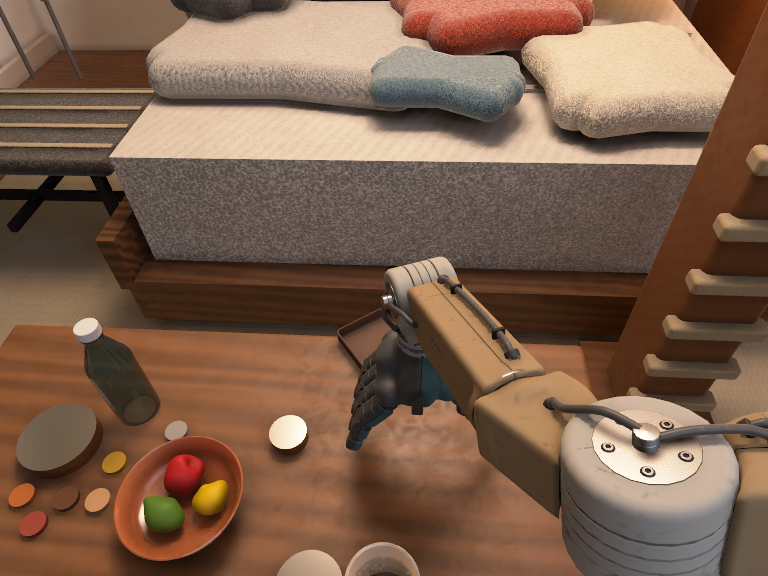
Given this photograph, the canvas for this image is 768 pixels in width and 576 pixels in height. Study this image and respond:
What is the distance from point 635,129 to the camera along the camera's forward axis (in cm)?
151.2

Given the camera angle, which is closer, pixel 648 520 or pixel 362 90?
pixel 648 520

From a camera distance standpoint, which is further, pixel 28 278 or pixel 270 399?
pixel 28 278

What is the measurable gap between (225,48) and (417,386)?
1564 millimetres

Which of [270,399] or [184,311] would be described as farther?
[184,311]

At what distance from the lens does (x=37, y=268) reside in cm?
225.2

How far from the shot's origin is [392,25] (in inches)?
74.55

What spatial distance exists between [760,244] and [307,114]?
1.28 m

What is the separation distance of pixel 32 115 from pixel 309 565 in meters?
2.06

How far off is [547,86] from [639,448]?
151.6 cm

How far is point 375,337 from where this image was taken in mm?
1025

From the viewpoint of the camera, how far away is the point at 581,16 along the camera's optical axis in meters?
1.78

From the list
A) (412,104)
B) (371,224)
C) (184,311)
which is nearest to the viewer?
(412,104)

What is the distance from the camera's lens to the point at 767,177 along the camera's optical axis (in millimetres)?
975

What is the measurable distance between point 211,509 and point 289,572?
14.3 centimetres

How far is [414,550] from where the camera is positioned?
76.3cm

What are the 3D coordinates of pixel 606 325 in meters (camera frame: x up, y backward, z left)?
(-0.125, -1.825, -0.741)

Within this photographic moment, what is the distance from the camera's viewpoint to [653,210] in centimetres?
159.9

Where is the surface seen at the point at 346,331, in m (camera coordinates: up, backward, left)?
(-0.082, -1.027, 0.070)

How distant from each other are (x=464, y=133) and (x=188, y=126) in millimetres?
858

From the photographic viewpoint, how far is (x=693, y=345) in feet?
4.32

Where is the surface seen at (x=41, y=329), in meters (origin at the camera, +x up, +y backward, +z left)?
(-0.081, -1.071, 0.669)

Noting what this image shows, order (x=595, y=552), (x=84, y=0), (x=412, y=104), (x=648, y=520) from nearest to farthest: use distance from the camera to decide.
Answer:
(x=648, y=520) < (x=595, y=552) < (x=412, y=104) < (x=84, y=0)
